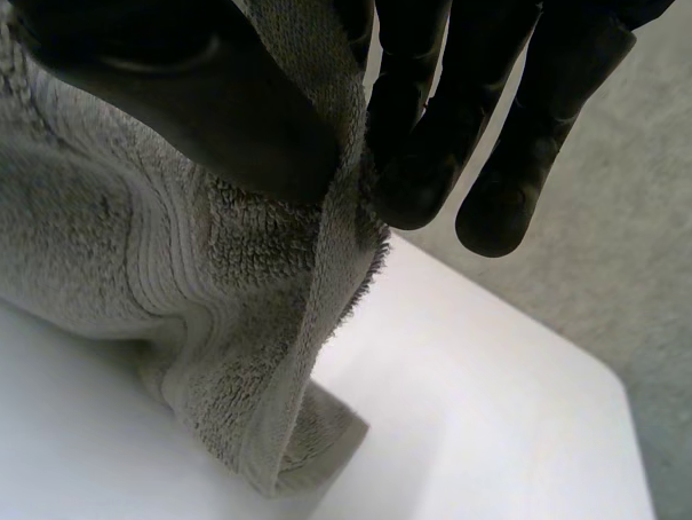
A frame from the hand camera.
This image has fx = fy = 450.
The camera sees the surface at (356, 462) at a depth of 35.5 centimeters.
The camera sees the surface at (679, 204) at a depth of 58.8 centimeters.
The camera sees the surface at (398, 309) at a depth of 56.9 centimeters.
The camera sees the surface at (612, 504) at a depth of 43.0 centimeters.
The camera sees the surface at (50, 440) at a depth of 26.6 centimeters.
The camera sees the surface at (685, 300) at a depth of 61.6 centimeters.
